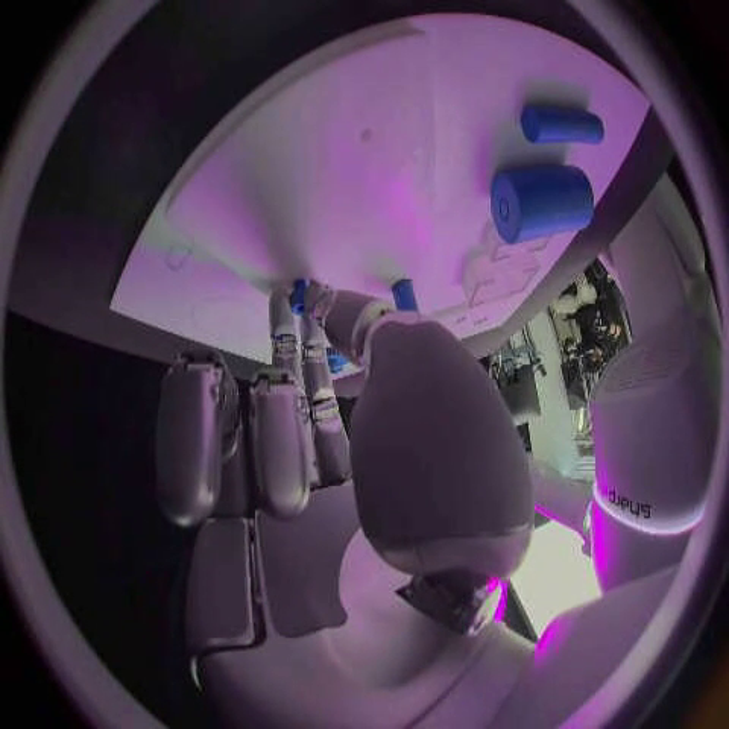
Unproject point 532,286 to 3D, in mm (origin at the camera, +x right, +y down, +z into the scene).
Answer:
(238, -87, 215)

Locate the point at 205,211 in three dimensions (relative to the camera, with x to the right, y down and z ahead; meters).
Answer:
(-0.069, -0.055, 0.066)

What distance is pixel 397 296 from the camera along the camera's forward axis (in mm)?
144

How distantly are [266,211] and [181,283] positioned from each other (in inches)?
3.20

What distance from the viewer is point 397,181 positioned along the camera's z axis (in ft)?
0.27

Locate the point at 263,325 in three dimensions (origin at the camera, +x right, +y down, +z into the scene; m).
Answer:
(-0.093, -0.030, 0.182)

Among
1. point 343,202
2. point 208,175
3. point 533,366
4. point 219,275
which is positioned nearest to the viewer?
point 208,175

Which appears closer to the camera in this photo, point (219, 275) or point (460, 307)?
point (219, 275)

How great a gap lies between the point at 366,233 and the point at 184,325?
0.550 feet

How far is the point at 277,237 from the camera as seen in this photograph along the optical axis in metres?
0.09

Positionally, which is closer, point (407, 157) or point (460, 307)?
point (407, 157)

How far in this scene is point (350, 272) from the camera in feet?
0.45

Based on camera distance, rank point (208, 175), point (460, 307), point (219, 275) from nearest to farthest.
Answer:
point (208, 175) < point (219, 275) < point (460, 307)

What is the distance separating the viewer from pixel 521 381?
130.3cm

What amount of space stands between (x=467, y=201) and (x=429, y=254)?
4.5 centimetres

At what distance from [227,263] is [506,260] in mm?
199

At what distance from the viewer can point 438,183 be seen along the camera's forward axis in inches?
3.39

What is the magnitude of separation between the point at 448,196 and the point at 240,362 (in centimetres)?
26.8

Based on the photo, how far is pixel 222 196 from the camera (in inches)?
2.51

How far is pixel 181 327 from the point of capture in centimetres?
14.2

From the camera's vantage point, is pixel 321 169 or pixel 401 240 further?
pixel 401 240

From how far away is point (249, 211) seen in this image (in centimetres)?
7.6

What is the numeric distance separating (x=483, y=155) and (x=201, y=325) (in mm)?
227
